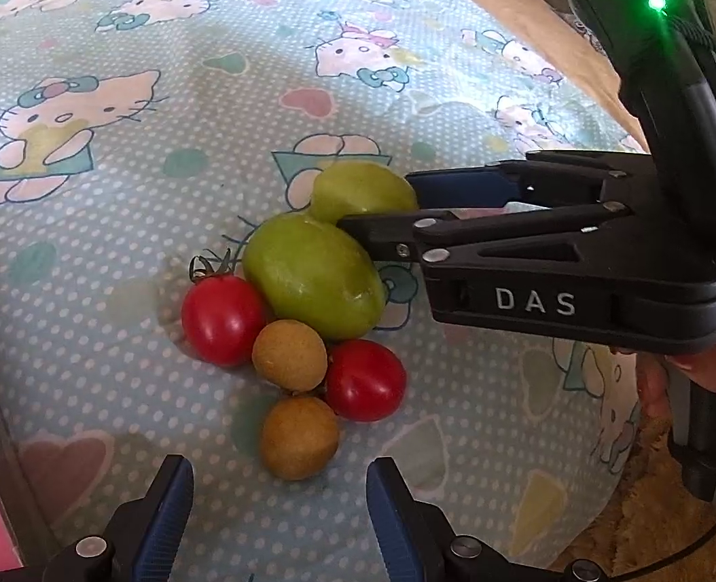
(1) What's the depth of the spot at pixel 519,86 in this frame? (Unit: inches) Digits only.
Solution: 14.3
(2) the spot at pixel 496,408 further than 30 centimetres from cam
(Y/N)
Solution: N
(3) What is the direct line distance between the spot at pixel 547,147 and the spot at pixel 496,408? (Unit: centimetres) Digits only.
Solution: 24.5
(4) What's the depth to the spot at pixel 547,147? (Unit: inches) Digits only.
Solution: 12.1
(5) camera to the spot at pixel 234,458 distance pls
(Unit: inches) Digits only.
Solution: 4.8
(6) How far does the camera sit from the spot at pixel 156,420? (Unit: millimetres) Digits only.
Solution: 119
